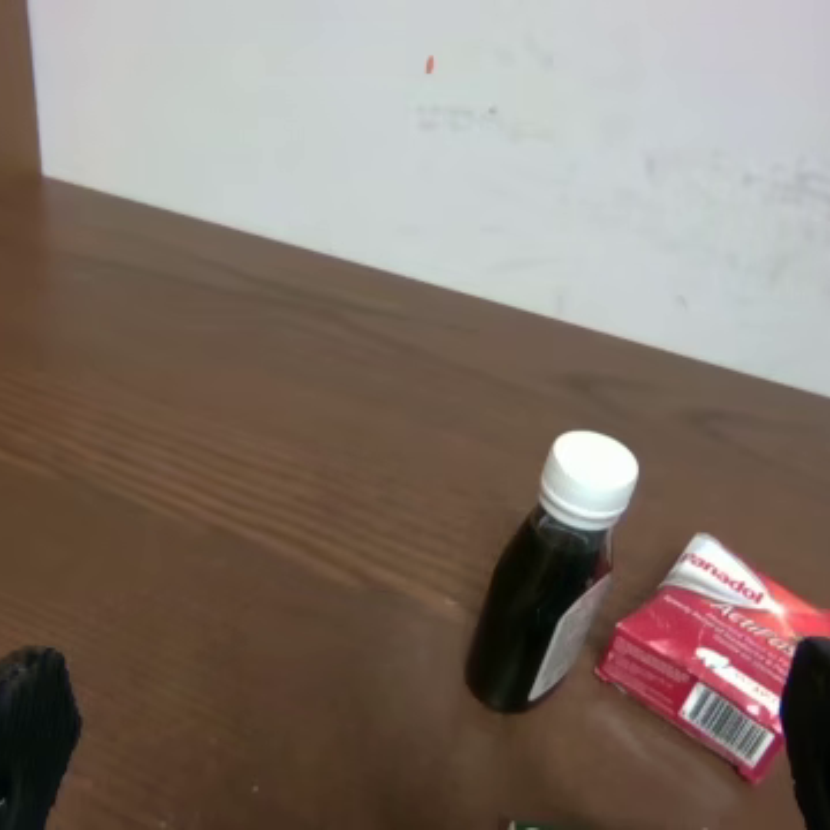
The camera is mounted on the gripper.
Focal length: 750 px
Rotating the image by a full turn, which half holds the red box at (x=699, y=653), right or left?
Right
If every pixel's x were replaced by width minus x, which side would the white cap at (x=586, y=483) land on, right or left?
Left
